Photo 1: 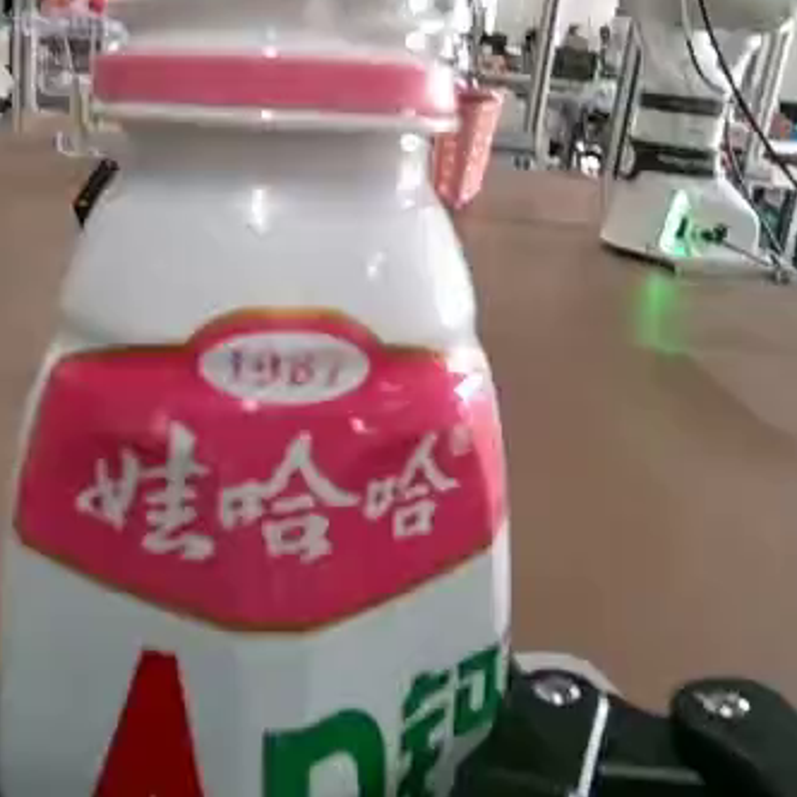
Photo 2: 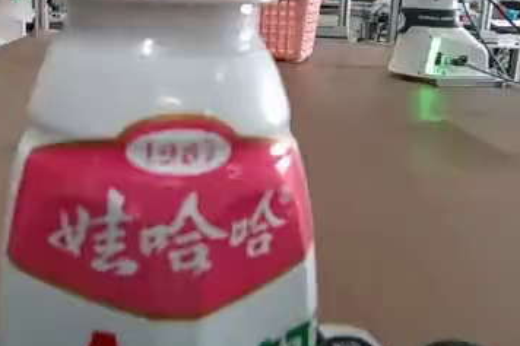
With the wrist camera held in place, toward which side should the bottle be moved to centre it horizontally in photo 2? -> right
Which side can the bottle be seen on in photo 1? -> left
